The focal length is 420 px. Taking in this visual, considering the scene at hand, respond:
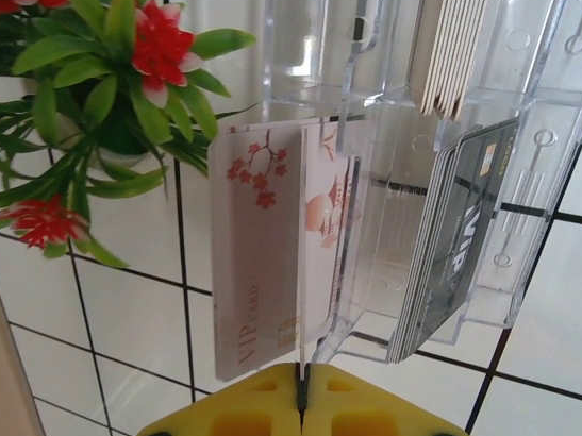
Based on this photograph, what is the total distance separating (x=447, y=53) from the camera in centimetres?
9.3

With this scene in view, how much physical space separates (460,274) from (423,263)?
3.8 cm

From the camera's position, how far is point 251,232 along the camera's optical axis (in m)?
0.122

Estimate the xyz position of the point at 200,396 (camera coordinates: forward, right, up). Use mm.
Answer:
(336, -73, -145)

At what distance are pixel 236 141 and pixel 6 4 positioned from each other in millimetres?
80

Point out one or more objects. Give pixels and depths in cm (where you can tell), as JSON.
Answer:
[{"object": "clear acrylic rack", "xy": [542, 173]}, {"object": "pale credit card", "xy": [256, 252], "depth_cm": 12.6}, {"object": "dark card", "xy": [459, 231], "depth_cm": 14.9}]

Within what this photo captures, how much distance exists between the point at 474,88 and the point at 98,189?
15.6cm

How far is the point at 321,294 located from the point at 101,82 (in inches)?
4.11

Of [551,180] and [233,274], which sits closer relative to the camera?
[233,274]

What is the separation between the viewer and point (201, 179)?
0.822 feet

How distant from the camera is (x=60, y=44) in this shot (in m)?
0.117

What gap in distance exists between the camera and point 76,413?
421 mm

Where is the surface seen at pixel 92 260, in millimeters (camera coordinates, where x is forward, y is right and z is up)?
(314, -148, -31)

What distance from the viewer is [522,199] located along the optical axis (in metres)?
0.191

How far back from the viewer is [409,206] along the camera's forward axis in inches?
8.32

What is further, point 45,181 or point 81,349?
point 81,349

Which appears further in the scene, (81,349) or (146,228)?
(81,349)

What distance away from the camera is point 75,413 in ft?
1.386
